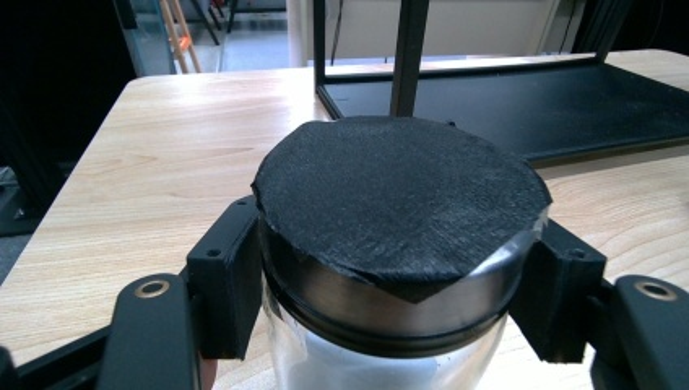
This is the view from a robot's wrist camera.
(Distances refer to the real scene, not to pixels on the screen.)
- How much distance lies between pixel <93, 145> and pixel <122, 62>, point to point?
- 94.2 cm
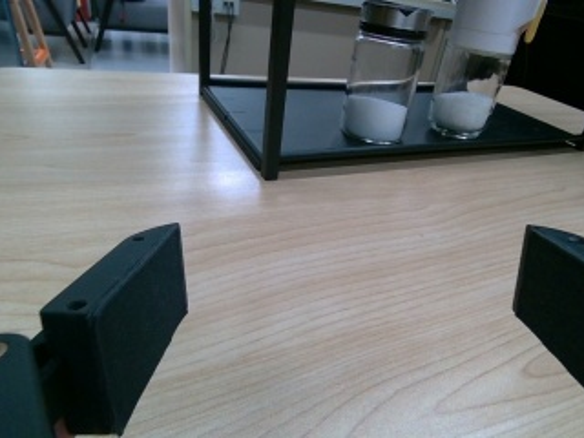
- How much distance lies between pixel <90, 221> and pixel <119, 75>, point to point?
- 29.5 cm
